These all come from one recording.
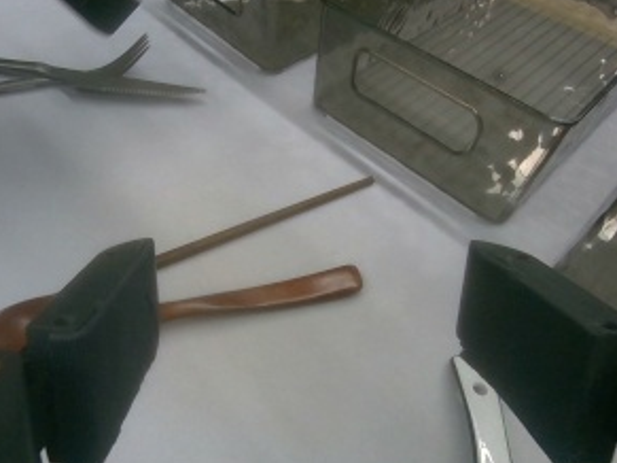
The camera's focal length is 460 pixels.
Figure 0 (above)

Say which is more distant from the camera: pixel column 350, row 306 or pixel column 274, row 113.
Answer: pixel column 274, row 113
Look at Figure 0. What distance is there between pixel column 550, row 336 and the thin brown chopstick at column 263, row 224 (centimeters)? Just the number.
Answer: 19.8
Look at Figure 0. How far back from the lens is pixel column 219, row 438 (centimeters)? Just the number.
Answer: 19.5
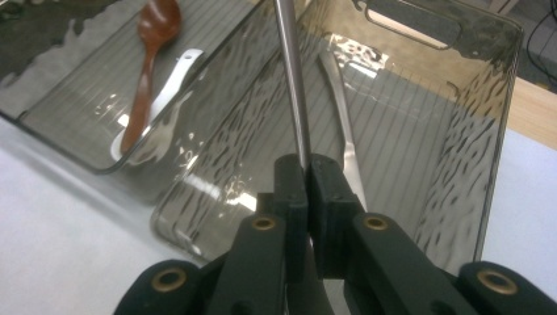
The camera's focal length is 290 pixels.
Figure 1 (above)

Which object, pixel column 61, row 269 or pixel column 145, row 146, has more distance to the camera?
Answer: pixel column 61, row 269
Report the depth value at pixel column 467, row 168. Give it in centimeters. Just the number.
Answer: 19.3
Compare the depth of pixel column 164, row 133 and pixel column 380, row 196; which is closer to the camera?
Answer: pixel column 164, row 133
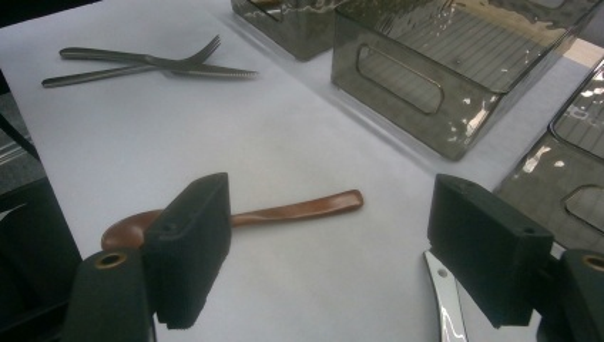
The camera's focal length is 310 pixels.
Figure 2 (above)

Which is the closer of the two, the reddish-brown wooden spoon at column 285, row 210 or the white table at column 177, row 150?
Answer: reddish-brown wooden spoon
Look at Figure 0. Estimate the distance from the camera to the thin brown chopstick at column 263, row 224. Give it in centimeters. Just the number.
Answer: 26.4
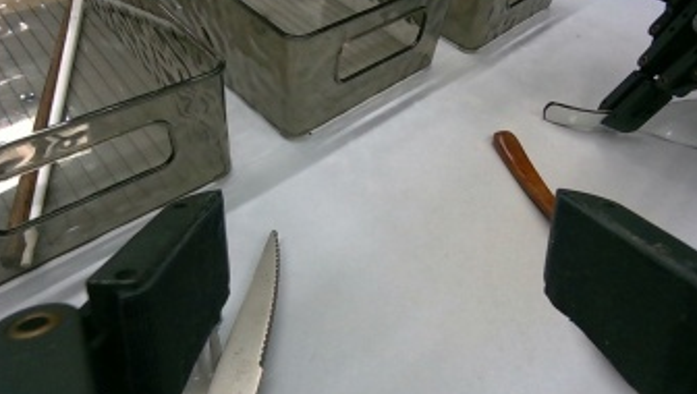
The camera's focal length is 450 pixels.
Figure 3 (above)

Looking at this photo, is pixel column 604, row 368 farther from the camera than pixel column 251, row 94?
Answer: No
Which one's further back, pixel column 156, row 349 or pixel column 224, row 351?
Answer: pixel column 224, row 351
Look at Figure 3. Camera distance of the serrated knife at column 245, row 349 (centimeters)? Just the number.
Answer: 20.1
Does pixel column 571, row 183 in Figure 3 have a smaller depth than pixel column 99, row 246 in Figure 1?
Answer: No
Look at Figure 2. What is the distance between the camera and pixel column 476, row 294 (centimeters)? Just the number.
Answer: 8.0
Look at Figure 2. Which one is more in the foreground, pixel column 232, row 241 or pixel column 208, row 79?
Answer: pixel column 232, row 241
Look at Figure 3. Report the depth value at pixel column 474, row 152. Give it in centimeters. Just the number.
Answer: 30.5
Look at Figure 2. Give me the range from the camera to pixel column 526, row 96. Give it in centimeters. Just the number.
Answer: 31.3
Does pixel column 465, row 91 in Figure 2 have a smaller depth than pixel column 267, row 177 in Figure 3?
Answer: Yes
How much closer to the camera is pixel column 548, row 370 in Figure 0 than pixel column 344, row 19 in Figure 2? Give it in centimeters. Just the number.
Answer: 18.1
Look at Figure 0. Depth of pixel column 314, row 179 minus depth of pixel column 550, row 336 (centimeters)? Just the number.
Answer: 21.0
